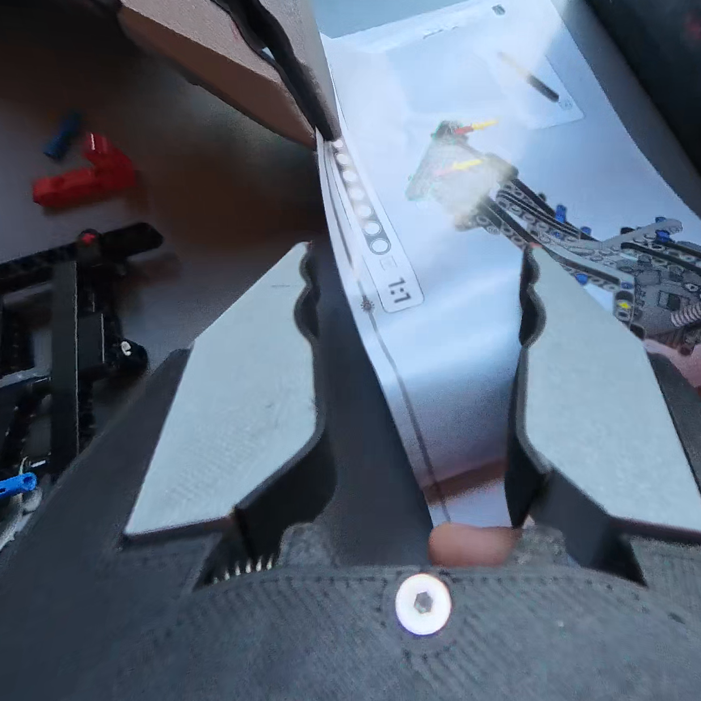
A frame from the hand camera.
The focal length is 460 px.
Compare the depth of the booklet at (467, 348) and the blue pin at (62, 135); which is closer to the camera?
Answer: The booklet
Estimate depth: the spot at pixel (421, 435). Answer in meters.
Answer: Approximately 0.138m
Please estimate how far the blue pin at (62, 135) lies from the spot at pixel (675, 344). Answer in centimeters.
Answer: Approximately 25.1cm
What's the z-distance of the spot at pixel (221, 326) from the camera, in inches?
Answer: Approximately 4.0in
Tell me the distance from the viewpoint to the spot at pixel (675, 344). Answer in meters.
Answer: Approximately 0.129m
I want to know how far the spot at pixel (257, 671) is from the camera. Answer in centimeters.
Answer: Approximately 5.1cm
